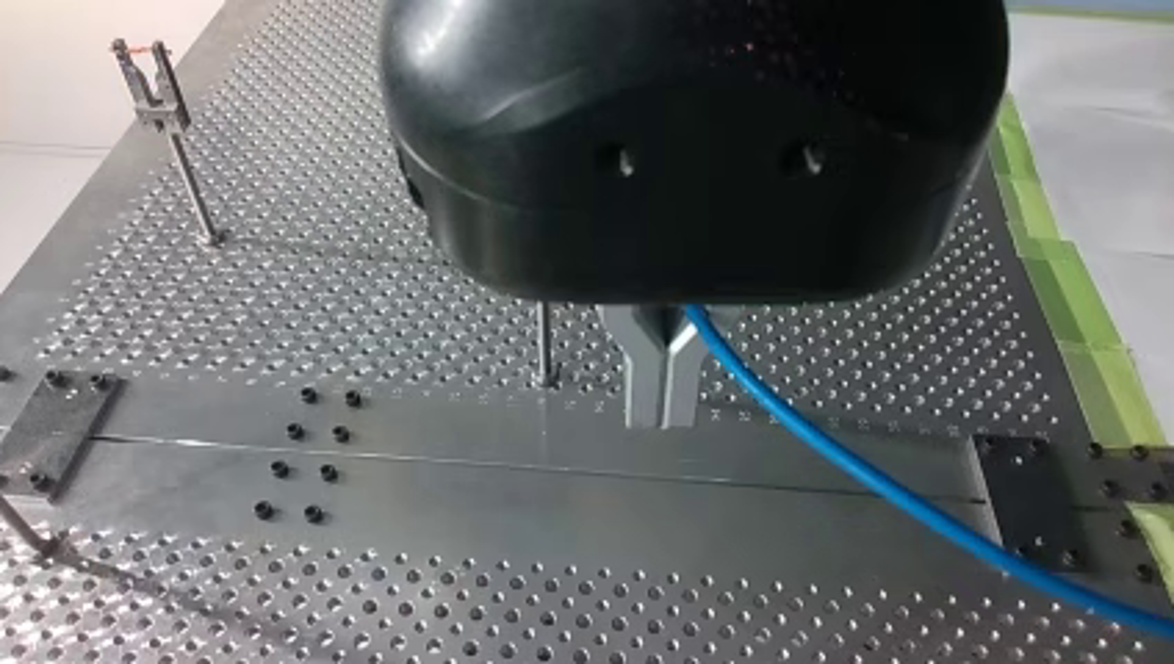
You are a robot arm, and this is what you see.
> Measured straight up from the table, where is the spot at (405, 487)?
0.000m
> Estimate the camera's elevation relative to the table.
0.449m
